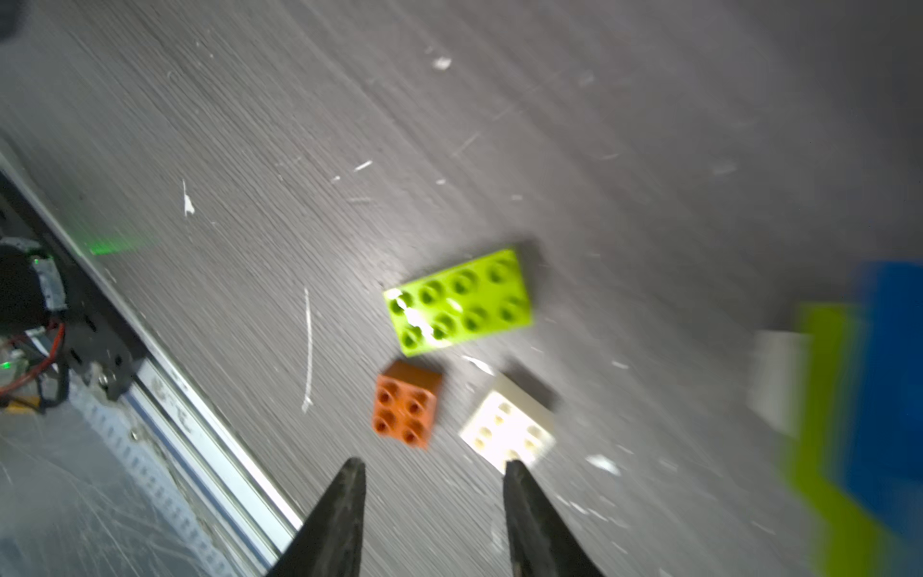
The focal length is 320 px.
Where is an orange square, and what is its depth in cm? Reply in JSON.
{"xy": [407, 411], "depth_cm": 15.9}
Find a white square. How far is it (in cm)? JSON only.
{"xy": [509, 429], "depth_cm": 14.8}
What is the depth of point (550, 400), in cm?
15.9
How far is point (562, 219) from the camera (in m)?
0.140
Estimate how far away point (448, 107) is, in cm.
14.5
